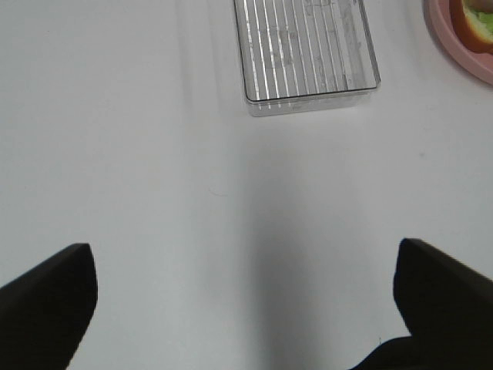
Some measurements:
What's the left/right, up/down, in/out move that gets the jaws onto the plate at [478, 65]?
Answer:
246 millimetres right, then 31 millimetres up, then 303 millimetres forward.
